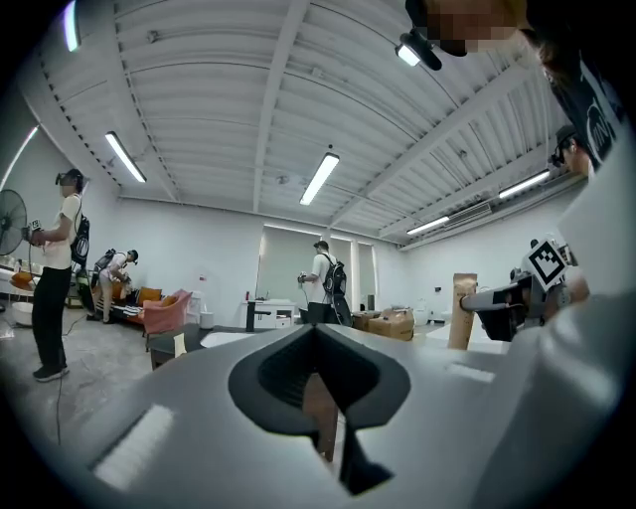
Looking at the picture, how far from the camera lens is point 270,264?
3.483 m

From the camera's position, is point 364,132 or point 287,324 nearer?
point 364,132

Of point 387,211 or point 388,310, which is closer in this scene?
point 388,310

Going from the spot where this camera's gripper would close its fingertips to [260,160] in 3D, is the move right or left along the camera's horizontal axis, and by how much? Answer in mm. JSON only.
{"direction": "left", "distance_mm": 810}

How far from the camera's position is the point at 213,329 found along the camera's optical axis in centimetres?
77.9

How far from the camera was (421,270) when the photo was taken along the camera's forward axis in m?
4.661

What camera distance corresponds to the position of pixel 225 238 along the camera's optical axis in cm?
310.7

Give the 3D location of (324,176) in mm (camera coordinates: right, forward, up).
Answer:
(114, 2031, 1092)

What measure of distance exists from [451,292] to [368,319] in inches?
118.65

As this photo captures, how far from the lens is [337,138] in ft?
5.832

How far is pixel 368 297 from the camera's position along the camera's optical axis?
455.0cm

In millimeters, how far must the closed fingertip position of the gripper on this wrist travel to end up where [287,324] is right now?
3015

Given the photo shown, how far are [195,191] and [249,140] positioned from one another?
2014 millimetres

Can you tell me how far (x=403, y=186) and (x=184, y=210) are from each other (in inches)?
191.81

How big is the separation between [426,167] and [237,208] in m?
3.959

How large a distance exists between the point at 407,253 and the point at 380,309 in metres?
2.509

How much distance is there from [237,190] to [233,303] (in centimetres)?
241.6

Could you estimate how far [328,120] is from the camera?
1.522 meters

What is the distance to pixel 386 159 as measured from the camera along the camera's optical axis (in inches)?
81.07

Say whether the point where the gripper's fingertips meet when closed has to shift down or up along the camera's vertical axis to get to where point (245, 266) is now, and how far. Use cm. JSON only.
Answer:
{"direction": "down", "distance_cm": 28.5}

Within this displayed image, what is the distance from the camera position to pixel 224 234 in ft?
10.223

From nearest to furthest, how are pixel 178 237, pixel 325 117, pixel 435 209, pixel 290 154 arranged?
1. pixel 325 117
2. pixel 290 154
3. pixel 178 237
4. pixel 435 209

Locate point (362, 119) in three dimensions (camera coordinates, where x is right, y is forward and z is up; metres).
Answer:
(0.569, 1.472, 1.652)

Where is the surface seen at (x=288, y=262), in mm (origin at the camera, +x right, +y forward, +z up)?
(-696, 3692, -276)

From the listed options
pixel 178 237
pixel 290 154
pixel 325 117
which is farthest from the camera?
pixel 178 237

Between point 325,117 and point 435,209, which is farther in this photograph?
point 435,209

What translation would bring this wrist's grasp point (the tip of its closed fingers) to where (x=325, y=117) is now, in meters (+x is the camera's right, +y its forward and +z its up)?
(0.101, 1.371, 1.705)
